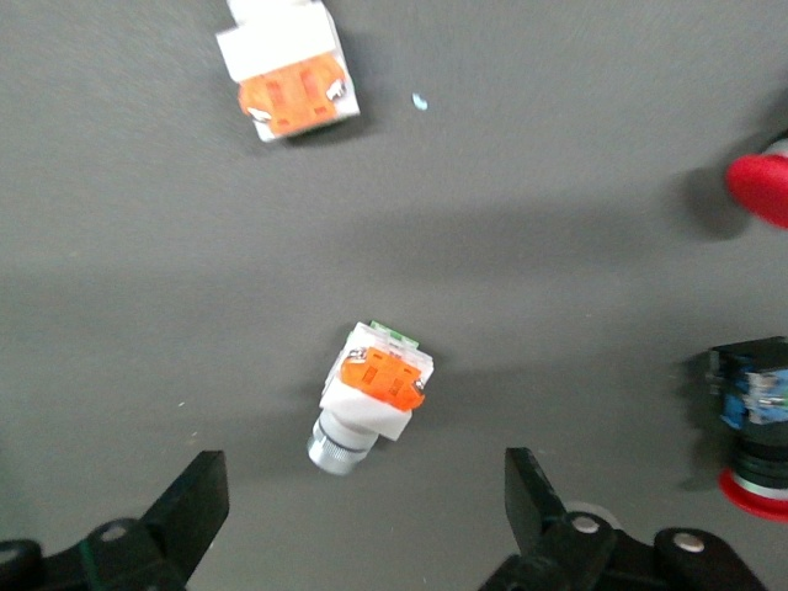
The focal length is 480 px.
Input: How much does the wrist need to advance for the fingertips to be even with the white-bodied button at x=369, y=402? Answer in millimetres.
Output: 35 millimeters
Input: For the white-bodied button at x=369, y=402, give the up-or-down offset from the gripper's boresight in the wrist image. Answer in millimetres.
Output: up 17 millimeters
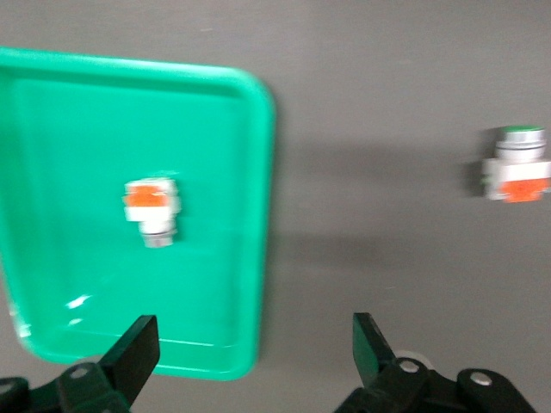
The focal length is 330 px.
Input: How much does the wrist need to advance for the fingertips to be even with the orange block? Answer in millimetres.
Output: 145 millimeters
Input: For the orange block, give the up-or-down offset from the gripper's boresight in the wrist image. Answer in millimetres.
Output: up 53 millimeters
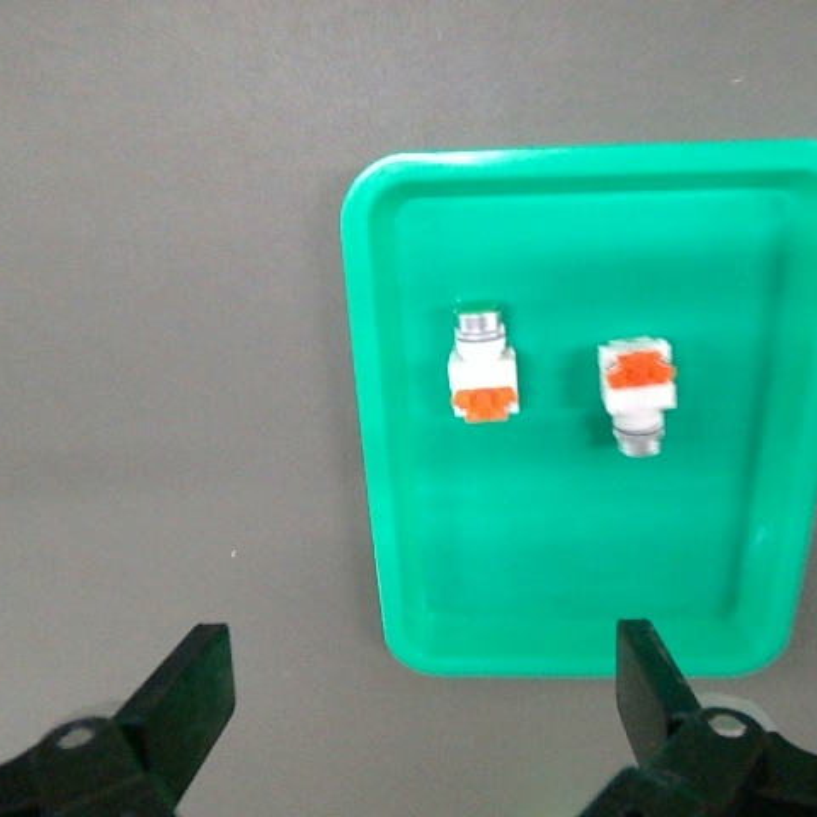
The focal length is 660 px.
Input: How much does the wrist need to advance for the fingertips to be even with the green tray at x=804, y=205? Answer in millimetres.
Output: 192 millimeters
Input: For the green tray, give the up-or-down offset from the gripper's boresight in the wrist image. Answer in millimetres.
Output: up 156 millimeters
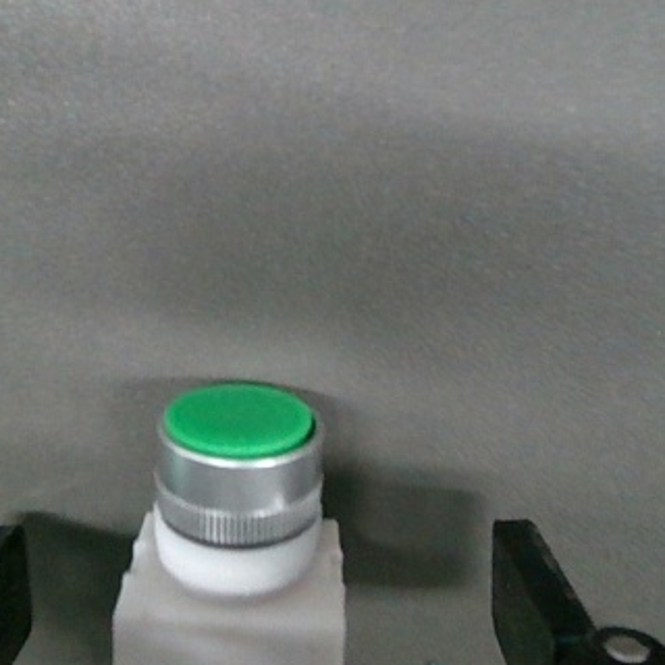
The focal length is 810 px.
Input: For the green-capped push button at x=233, y=566, give the up-or-down offset from the gripper's boresight in the wrist image. Answer in millimetres.
Output: up 20 millimeters
